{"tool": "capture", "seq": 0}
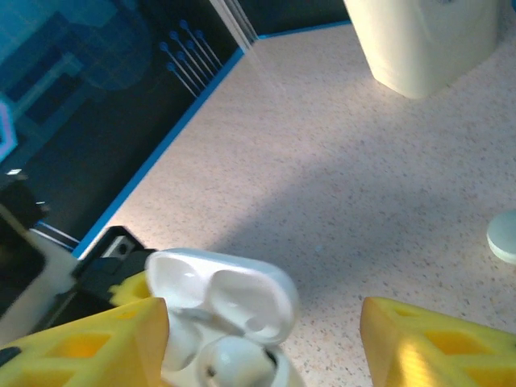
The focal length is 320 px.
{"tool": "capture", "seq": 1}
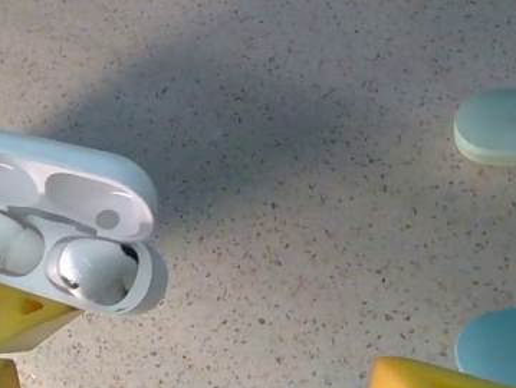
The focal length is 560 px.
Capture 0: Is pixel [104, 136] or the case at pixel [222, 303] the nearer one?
The case at pixel [222, 303]
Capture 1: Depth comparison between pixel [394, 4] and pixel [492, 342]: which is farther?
Pixel [394, 4]
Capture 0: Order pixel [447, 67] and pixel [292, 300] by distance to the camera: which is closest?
Pixel [292, 300]
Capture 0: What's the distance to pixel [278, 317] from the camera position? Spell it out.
Eight centimetres
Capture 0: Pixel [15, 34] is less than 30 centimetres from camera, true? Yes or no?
No
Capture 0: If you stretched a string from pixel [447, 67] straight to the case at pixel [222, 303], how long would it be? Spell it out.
Forty centimetres
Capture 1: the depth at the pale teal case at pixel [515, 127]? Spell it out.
Thirty-two centimetres
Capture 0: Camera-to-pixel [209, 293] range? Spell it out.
Ten centimetres
